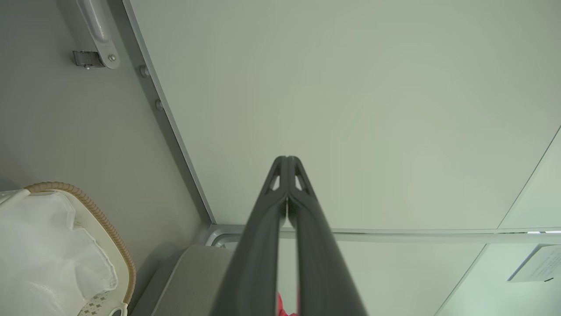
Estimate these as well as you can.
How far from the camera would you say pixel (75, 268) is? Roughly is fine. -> 39 cm
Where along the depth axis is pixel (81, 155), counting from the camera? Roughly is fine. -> 47 cm
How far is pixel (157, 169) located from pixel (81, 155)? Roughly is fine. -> 25 cm
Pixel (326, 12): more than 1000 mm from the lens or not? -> no
